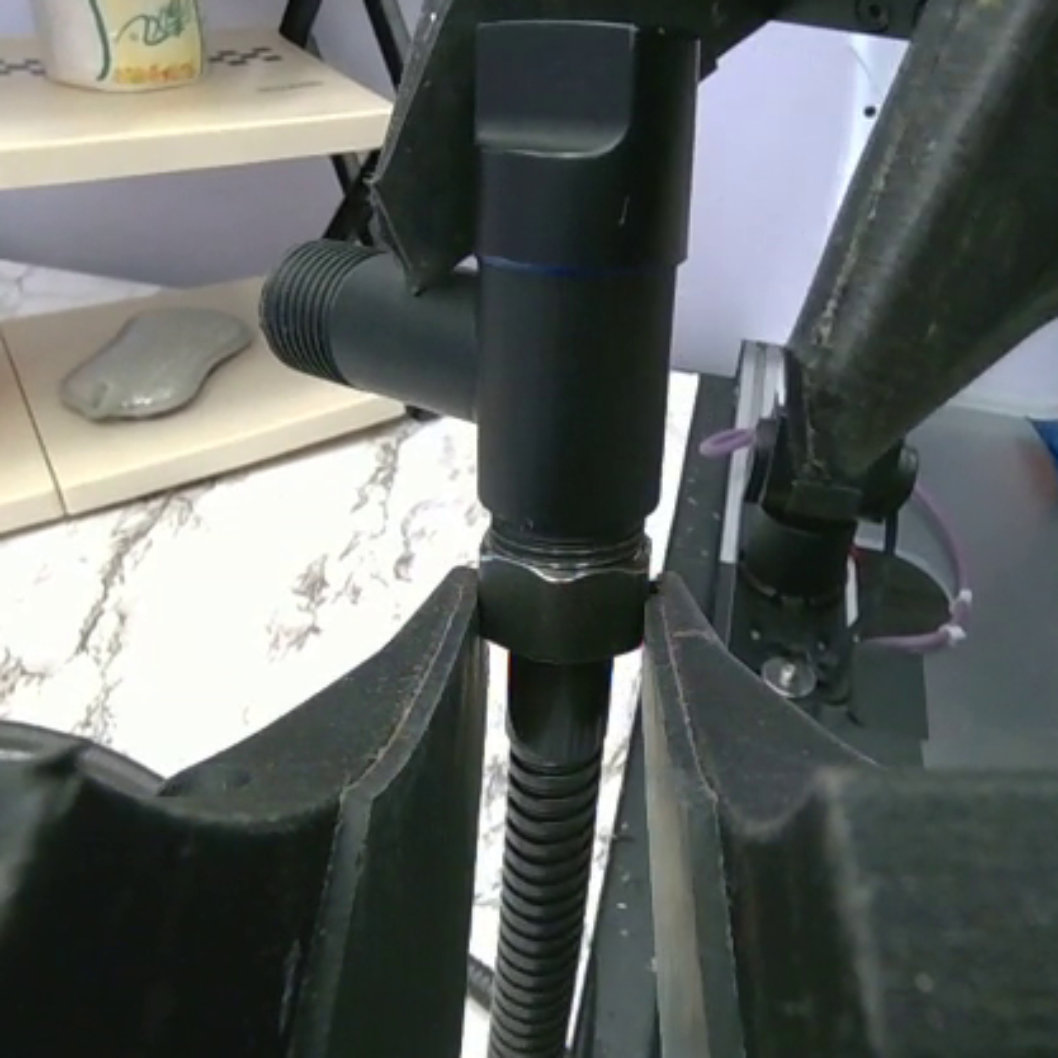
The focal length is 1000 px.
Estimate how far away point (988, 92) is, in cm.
7.6
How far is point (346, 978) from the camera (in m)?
0.061
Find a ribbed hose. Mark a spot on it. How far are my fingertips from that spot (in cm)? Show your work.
Where the fingertips would meet: at (568, 597), depth ≈ 14.9 cm
Ribbed hose: at (544, 841), depth ≈ 14.0 cm
Ahead = object depth − fingertip depth = 14.0 − 14.9 = -0.9 cm
Right of the fingertips ≈ -0.3 cm
Down from the fingertips ≈ 3.3 cm
Straight-line distance = √(ahead² + right² + down²) = √((-0.9)² + (-0.3)² + 3.3²) = 3.4 cm
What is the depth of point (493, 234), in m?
0.112
